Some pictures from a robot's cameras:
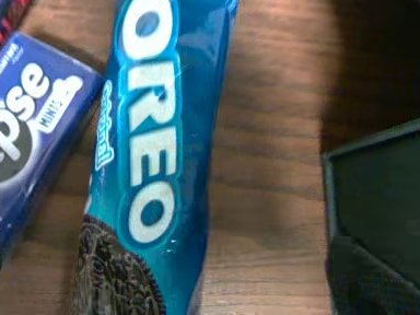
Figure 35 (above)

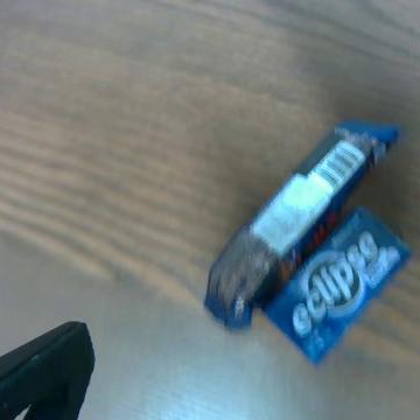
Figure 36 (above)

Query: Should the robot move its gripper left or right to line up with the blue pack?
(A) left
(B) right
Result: B
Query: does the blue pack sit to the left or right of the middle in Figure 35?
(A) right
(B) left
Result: B
